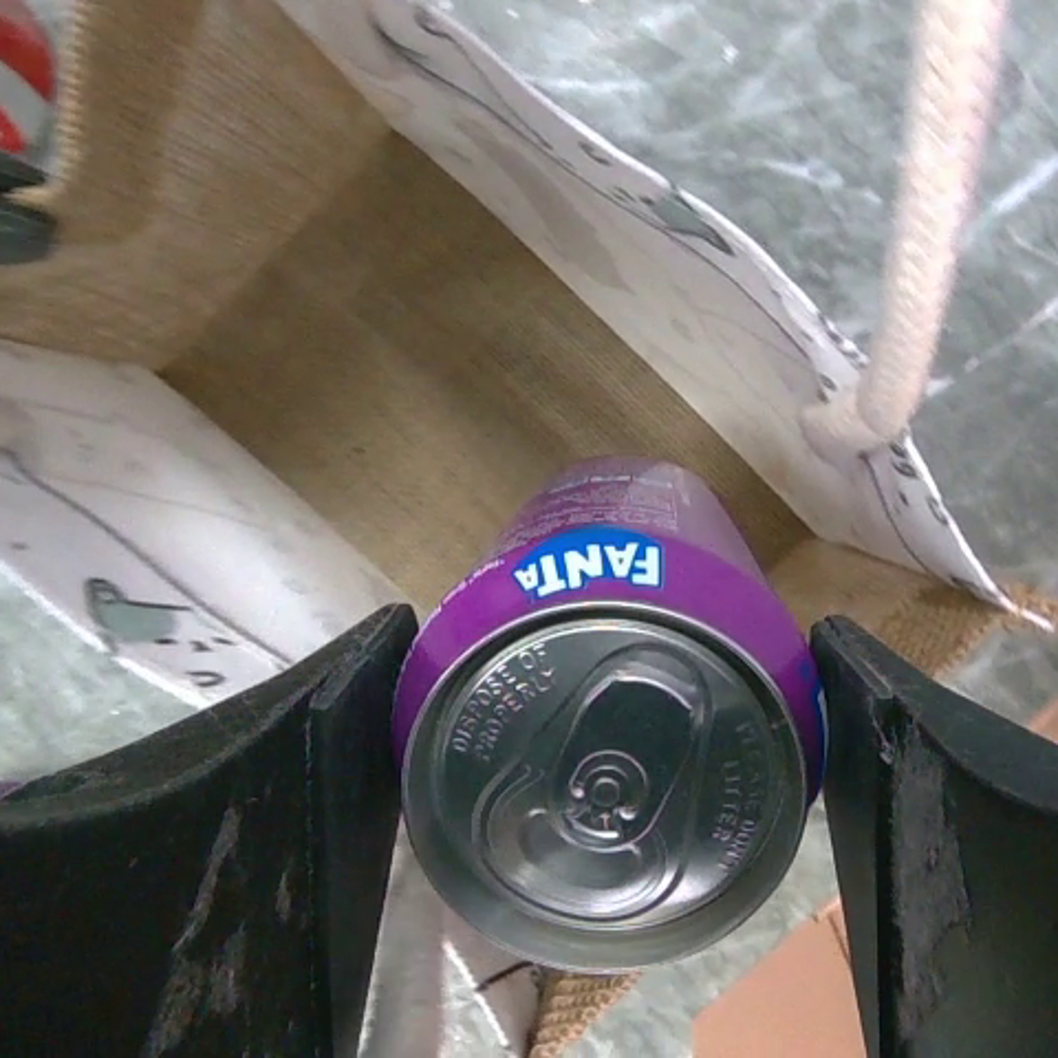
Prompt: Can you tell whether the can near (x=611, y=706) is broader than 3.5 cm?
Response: Yes.

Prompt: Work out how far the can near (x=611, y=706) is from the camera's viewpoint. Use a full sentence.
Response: The can near (x=611, y=706) is at a depth of 11.1 cm.

